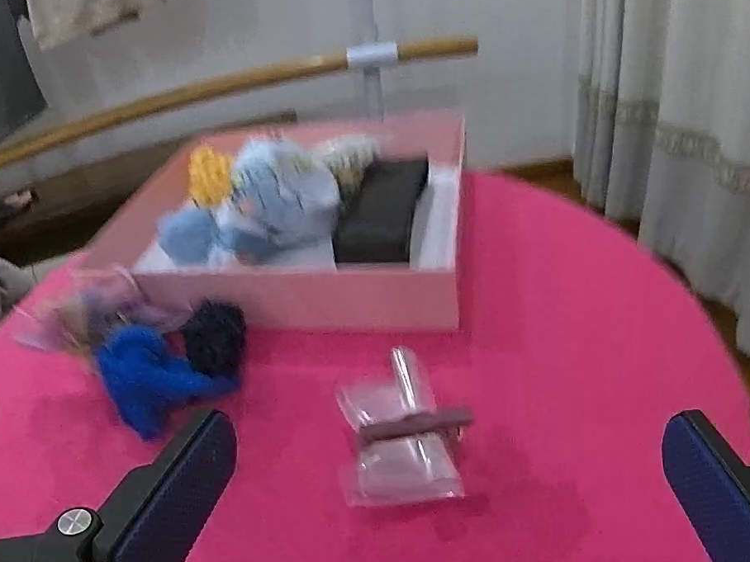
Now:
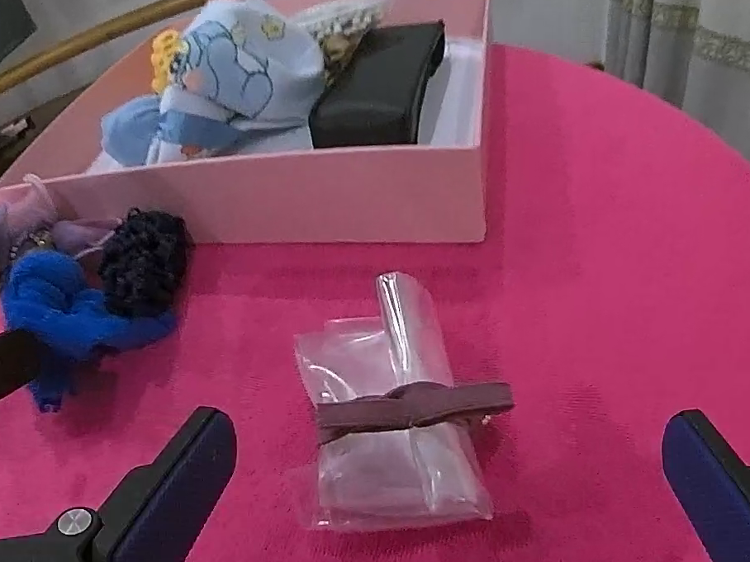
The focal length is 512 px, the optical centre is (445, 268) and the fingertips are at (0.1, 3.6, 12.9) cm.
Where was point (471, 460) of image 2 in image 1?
[452, 460]
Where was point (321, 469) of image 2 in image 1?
[359, 466]
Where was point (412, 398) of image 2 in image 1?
[414, 420]
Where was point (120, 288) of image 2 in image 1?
[207, 356]
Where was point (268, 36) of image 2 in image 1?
[299, 173]
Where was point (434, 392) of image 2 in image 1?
[428, 417]
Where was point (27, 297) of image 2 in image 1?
[133, 358]
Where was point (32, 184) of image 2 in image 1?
[120, 274]
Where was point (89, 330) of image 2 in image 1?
[185, 383]
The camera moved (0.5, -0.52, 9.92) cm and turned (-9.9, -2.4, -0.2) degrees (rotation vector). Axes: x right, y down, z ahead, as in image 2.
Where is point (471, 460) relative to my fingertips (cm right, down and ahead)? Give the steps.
Same point in image 1: (452, 460)
Lens distortion: small
Without the rotation = (452, 460) rotated by (9.9, 2.4, 0.2) degrees = (472, 365)
Parallax in y = 365 - 460 = -95 px
Pixels from centre = 365 - 268 = 97 px
Depth = (focal length * move down - pixels from centre * move ahead) / parallax = (512 * (-0.52) - 97 * 9.92) / (-95) = (-266.24 - 962.24) / (-95) = -1228.48 / (-95) = 12.9 cm
Right of the camera ~ 0.7 cm
Down from the camera ~ 5.1 cm
Offset = (right, down, depth) - fingertips = (0.7, 5.1, 12.9) - (0.1, 3.6, 12.9) = (0.6, 1.5, 0.0) cm
Between the fingers? maybe
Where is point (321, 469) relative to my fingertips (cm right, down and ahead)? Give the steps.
Same point in image 1: (359, 466)
Lens distortion: large, but it mostly cancels out here
Without the rotation = (359, 466) rotated by (9.9, 2.4, 0.2) degrees = (384, 369)
Parallax in y = 369 - 469 = -100 px
Pixels from centre = 369 - 268 = 101 px
Depth = (focal length * move down - pixels from centre * move ahead) / parallax = (512 * (-0.52) - 101 * 9.92) / (-100) = (-266.24 - 1001.92) / (-100) = -1268.16 / (-100) = 12.7 cm
Right of the camera ~ -3.3 cm
Down from the camera ~ 5.4 cm
Offset = (right, down, depth) - fingertips = (-3.3, 5.4, 12.7) - (0.1, 3.6, 12.9) = (-3.4, 1.8, -0.2) cm
Between the fingers? maybe
